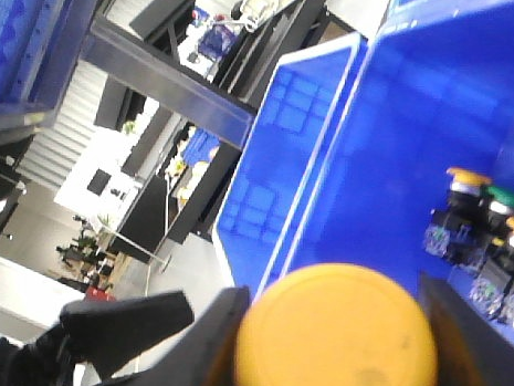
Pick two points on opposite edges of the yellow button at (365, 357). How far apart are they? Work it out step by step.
Real size ≈ 3.6 cm
Edge pixels: (234, 357), (438, 357)
Size in pixels = 438 − 234 = 204 px
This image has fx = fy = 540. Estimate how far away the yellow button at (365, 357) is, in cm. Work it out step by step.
Depth = focal length × real size ÷ size in pixels = 540 × 3.6 ÷ 204 = 9.5 cm
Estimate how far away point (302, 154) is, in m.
0.958
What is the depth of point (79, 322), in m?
0.314
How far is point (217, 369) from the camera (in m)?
0.086
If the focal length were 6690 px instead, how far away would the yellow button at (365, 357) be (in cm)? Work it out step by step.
Depth = focal length × real size ÷ size in pixels = 6690 × 3.6 ÷ 204 = 118.1 cm
